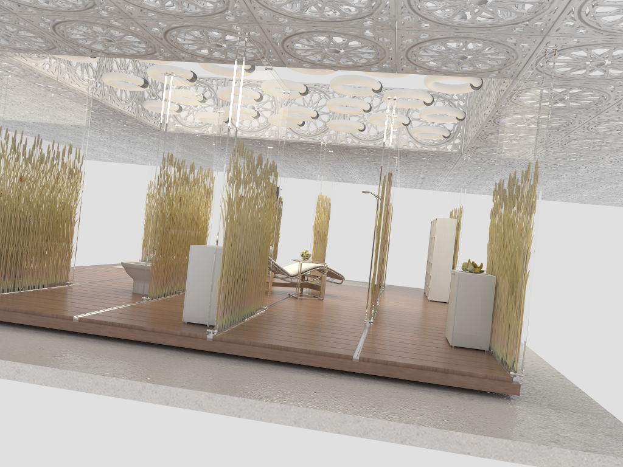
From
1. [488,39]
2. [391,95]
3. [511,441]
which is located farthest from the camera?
[391,95]

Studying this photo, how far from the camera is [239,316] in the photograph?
5.26 m

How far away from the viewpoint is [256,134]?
5.19 metres

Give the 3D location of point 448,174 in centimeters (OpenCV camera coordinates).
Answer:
(341, -148, 1342)

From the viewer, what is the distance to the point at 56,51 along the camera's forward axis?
21.1ft

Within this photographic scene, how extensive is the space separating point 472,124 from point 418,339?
507cm

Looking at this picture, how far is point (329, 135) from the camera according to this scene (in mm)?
10909

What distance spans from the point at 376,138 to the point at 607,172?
4672 mm

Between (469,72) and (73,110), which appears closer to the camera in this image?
(469,72)

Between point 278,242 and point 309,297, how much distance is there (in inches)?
169

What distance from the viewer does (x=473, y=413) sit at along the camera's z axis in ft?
12.2

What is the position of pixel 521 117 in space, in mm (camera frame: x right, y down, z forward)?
(1874, -1039, 4810)

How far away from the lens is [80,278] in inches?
297

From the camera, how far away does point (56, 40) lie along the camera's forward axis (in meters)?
5.98

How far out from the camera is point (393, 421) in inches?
133

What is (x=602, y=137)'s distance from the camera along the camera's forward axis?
788 centimetres

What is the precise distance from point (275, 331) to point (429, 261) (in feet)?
19.6

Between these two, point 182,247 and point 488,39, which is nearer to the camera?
point 488,39

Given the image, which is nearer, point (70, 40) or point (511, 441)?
point (511, 441)

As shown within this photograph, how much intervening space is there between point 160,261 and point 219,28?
8.91 ft

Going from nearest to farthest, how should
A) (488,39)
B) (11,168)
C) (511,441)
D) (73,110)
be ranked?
1. (511,441)
2. (488,39)
3. (11,168)
4. (73,110)

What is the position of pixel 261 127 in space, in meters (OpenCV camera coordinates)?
(-0.49, -1.05, 5.36)

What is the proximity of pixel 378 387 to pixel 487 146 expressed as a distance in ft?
21.3
